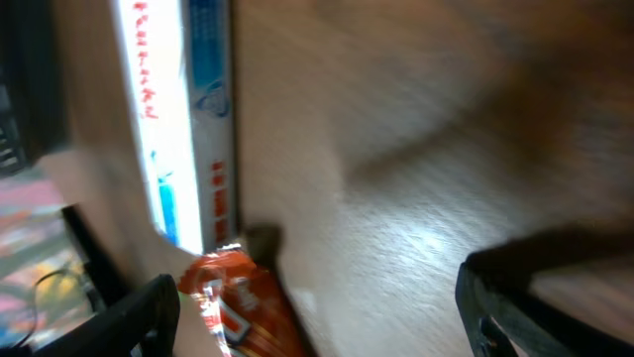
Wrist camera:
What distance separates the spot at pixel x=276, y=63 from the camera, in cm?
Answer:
11.5 centimeters
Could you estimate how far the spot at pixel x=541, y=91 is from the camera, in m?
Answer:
0.067 meters
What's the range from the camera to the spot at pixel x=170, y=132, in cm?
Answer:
13.7 centimeters
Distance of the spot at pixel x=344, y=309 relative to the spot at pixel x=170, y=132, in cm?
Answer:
10.4 centimeters
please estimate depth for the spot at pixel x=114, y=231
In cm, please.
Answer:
34.1 centimeters
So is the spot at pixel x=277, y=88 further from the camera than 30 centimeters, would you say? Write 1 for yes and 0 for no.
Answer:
0
